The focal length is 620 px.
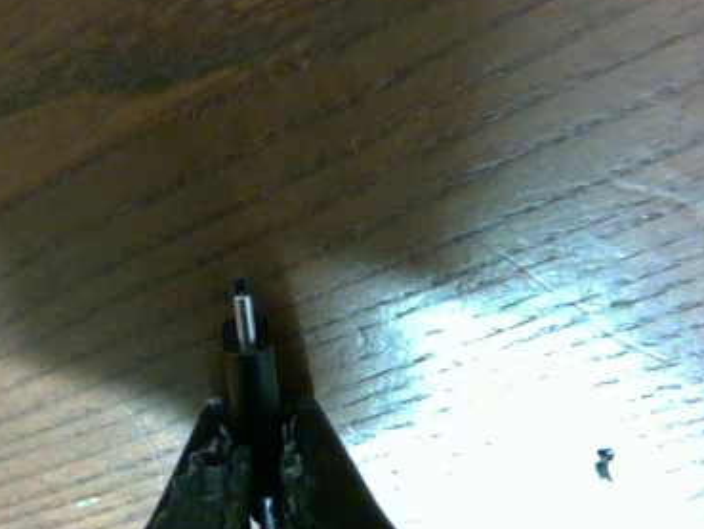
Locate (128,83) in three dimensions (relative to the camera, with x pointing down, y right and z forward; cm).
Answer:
(-2.3, -2.8, 7.3)

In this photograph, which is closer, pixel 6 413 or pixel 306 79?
pixel 306 79

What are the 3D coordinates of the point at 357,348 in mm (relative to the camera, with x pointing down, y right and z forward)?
(12, 0, 91)

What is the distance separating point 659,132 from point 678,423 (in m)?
0.04

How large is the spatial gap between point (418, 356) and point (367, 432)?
0.02 m

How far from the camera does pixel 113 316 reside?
8.8cm

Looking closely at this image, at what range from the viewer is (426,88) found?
76 millimetres

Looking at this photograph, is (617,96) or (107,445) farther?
(107,445)

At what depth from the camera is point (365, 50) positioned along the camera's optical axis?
2.89 inches

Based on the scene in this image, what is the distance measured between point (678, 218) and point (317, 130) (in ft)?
0.15

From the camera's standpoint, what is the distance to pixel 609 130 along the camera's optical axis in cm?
7.9

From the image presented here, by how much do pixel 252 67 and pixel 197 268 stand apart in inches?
1.13

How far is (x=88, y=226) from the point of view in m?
0.08

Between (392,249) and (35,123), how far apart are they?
0.165ft

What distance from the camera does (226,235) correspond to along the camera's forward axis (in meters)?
0.08

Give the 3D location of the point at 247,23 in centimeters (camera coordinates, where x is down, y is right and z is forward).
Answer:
(-2.9, -1.2, 7.1)

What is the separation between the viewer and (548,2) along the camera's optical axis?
0.07 metres

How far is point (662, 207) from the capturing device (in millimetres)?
84

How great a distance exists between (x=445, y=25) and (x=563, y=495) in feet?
0.24

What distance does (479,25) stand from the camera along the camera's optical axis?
0.239 ft
